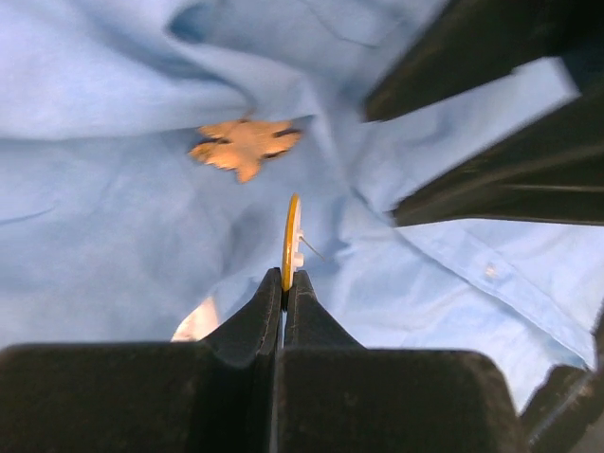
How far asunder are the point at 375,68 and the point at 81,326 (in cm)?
18.7

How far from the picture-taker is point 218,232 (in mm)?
170

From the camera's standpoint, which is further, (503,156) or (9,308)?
(9,308)

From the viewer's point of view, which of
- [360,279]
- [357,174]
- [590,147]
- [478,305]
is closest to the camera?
[590,147]

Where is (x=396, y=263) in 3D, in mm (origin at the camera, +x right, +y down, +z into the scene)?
(59, 23, 230)

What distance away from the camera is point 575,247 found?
0.934 feet

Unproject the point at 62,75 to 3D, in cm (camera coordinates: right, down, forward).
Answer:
(-6.2, -3.9, 9.5)

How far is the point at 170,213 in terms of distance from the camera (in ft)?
0.50

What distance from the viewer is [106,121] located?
0.345ft

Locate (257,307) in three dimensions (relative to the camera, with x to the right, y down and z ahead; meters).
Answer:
(-0.012, 0.022, 0.101)

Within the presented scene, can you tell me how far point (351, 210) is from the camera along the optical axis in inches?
8.03

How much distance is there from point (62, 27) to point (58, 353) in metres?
0.09

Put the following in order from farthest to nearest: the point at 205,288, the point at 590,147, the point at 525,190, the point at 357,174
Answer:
1. the point at 357,174
2. the point at 205,288
3. the point at 525,190
4. the point at 590,147

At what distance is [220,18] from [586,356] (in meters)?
0.36

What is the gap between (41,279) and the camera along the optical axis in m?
0.13

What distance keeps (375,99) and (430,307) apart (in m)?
0.16

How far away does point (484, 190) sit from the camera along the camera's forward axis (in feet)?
0.36

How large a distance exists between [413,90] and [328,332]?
0.10m

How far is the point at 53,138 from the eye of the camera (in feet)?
0.35

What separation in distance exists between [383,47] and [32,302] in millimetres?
194

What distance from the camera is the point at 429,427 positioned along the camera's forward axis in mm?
29

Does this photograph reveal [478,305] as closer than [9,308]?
No

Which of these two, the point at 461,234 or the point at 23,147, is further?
the point at 461,234
